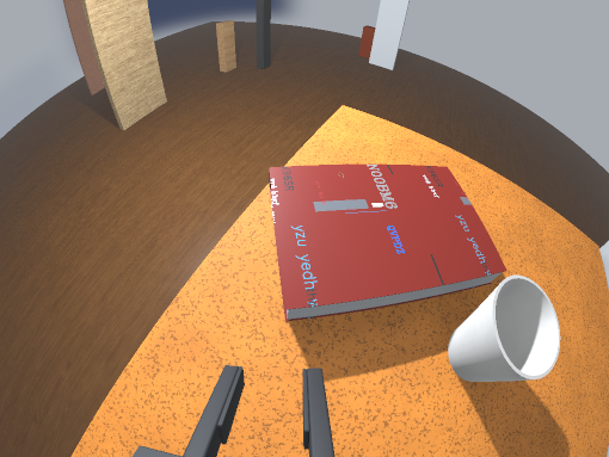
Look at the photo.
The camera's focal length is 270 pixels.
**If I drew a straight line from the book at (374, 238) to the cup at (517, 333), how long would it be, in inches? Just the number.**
6.9

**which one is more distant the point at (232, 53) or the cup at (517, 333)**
point at (232, 53)

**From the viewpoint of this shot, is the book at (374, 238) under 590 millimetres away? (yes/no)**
yes

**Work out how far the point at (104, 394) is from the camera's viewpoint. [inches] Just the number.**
25.1

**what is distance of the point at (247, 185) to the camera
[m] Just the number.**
1.278

